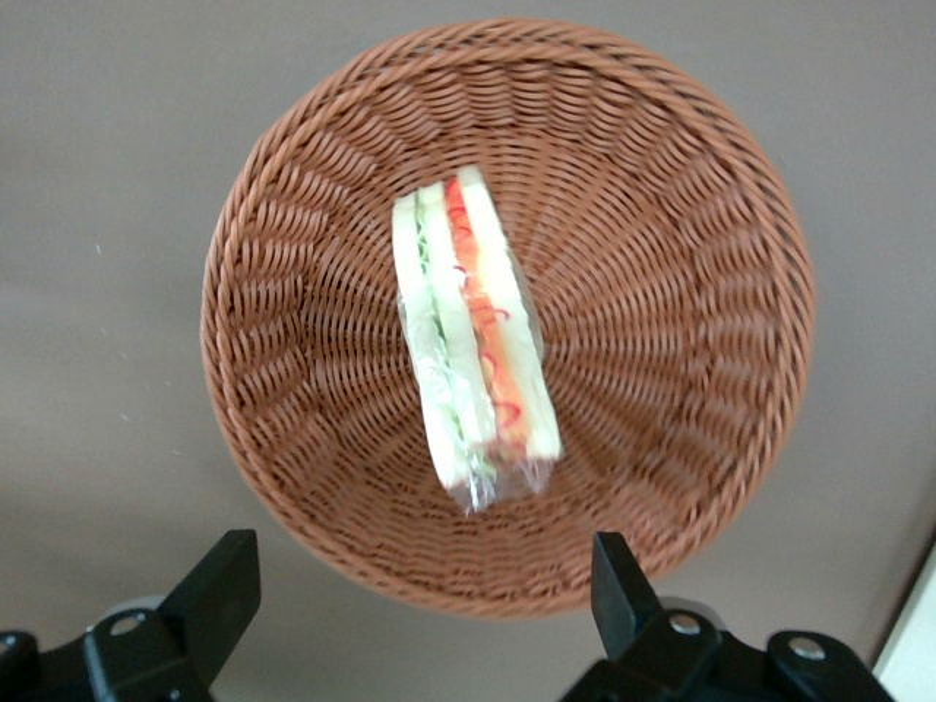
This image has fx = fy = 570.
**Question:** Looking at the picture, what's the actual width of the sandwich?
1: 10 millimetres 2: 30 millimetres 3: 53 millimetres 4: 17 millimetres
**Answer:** 3

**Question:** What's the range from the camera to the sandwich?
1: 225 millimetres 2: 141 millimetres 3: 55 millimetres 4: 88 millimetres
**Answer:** 1

